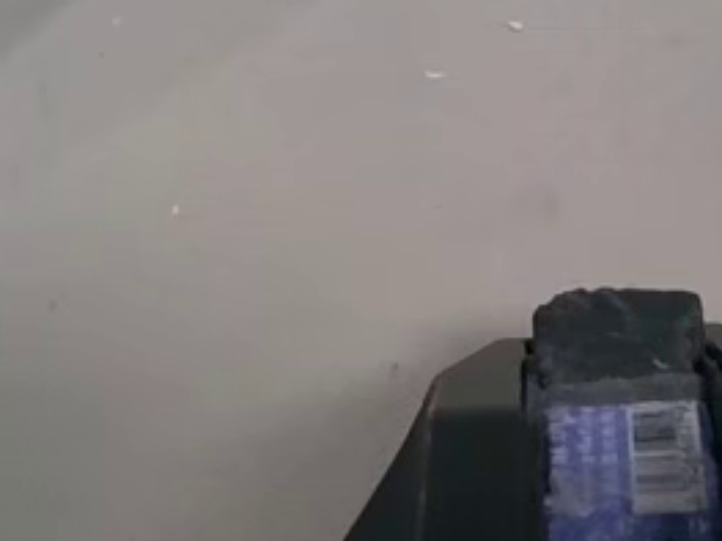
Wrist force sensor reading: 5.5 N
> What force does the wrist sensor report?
5.5 N
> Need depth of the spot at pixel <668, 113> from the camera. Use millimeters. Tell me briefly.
Maybe 136 mm.
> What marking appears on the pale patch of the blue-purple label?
It bears dark horizontal bars that resemble a barcode.
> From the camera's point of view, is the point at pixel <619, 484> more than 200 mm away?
no
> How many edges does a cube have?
A cube has twelve edges.
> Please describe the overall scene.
A plain, greyish surface with a few small pale specks and faint smudges fills most of the view. At the lower right is a dark, angular form with a rough-edged dark piece on it, which bears a blue-purple label.
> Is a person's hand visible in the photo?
No, there is no hand visible in the photo.
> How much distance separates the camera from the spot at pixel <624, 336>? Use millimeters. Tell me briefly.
It's about 90 mm away.
